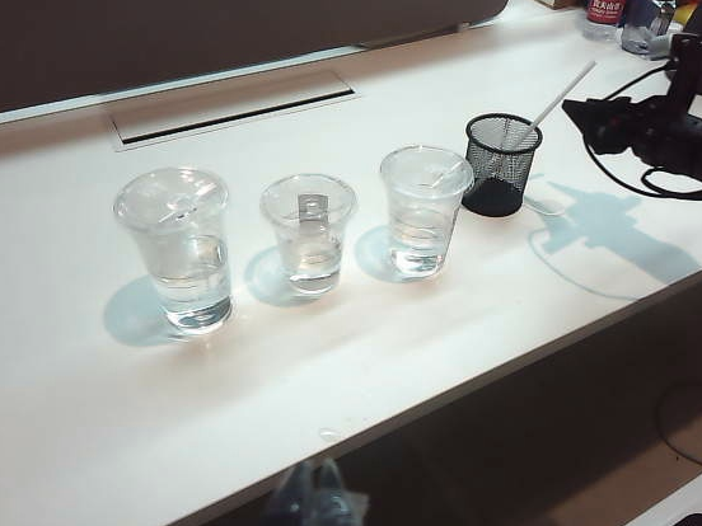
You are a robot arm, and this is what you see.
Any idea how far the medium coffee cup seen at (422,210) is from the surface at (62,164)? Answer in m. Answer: 0.525
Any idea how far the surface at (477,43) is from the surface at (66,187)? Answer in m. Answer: 0.790
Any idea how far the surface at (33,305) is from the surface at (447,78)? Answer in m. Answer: 0.741
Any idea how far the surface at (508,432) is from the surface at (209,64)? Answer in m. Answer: 0.945
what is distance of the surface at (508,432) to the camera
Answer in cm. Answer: 124.3
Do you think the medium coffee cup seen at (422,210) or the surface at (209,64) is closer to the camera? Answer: medium coffee cup seen at (422,210)
